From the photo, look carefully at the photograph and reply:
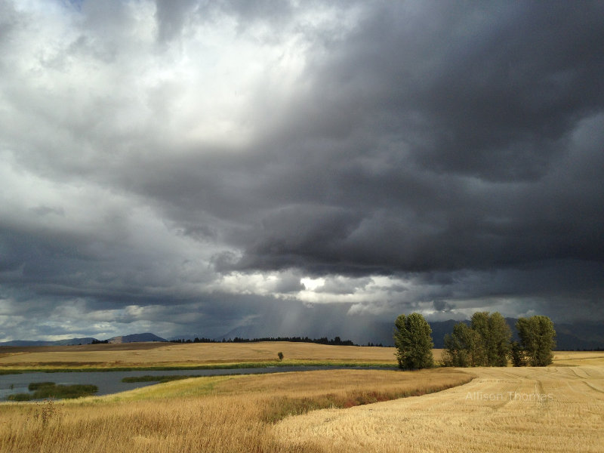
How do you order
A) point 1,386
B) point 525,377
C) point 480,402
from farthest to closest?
point 1,386 → point 525,377 → point 480,402

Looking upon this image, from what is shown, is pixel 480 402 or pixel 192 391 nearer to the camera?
pixel 480 402

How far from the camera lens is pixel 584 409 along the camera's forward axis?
2391 centimetres

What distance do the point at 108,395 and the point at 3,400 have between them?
12277 millimetres

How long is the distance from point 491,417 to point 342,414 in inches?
331

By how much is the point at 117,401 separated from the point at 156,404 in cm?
1367

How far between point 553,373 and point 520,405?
145 feet

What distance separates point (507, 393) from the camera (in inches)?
1379

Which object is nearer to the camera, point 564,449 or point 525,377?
point 564,449

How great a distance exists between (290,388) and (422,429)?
24457 mm

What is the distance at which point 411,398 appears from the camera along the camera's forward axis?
1377 inches

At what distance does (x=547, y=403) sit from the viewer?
27.4 metres

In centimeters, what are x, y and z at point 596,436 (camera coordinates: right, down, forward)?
(1266, 905, 1667)

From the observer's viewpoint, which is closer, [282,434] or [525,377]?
[282,434]

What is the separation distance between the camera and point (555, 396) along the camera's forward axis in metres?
31.5

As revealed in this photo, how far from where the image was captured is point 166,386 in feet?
178

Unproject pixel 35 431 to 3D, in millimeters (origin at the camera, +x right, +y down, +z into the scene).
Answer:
(-9610, 7381, 13945)

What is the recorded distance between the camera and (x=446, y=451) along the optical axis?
1398 cm

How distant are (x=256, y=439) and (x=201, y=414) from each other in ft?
20.6

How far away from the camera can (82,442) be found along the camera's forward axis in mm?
11875

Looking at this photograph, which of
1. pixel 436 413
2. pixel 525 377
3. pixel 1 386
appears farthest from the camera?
pixel 1 386

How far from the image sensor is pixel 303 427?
61.1 feet

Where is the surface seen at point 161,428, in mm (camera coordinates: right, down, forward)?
(-5561, 7977, 15297)
